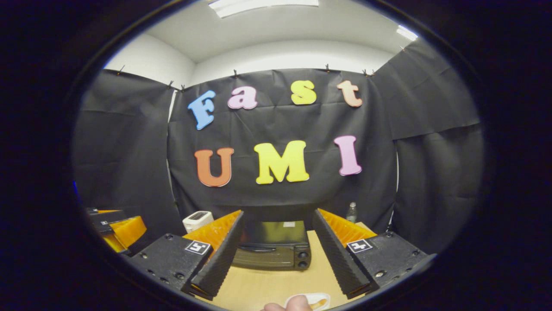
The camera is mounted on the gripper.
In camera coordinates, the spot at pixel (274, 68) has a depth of 102.0 centimeters.
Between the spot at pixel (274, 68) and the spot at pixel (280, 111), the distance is 54.9 centimeters.
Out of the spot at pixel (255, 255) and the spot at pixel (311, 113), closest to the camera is the spot at pixel (255, 255).
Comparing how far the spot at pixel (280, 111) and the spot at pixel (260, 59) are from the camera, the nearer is the spot at pixel (280, 111).
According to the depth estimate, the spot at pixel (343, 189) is 88.6 centimeters from the camera.
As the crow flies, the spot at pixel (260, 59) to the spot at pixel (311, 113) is 108.6 centimeters.
